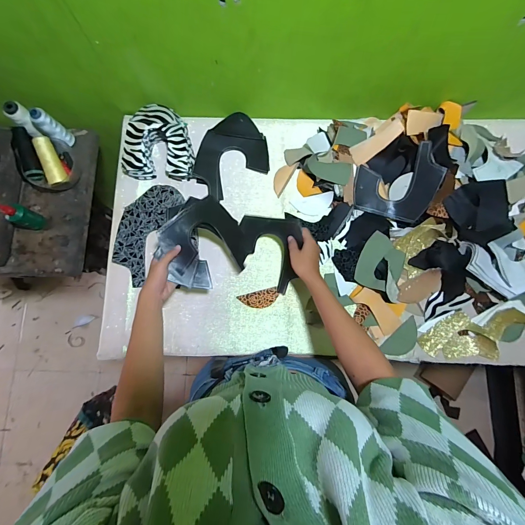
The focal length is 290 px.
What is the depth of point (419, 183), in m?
0.666
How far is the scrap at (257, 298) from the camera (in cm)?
69.7
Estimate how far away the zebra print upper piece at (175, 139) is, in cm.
72.5
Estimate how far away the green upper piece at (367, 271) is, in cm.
68.6
